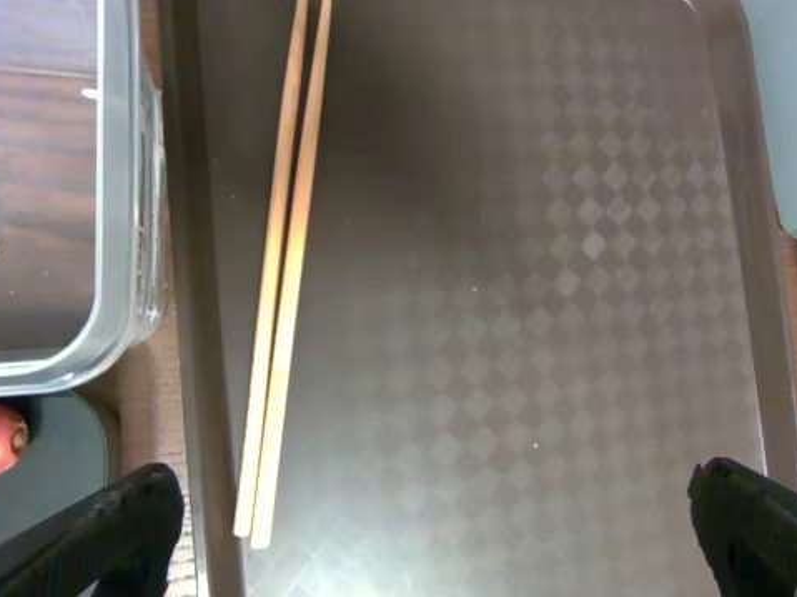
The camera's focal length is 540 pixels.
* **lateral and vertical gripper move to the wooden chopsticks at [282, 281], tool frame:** left 2.6 inches, then down 0.9 inches
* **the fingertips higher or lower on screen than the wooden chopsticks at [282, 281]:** lower
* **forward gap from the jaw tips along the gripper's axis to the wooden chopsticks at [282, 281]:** 5.4 inches
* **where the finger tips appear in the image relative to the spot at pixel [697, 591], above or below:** above
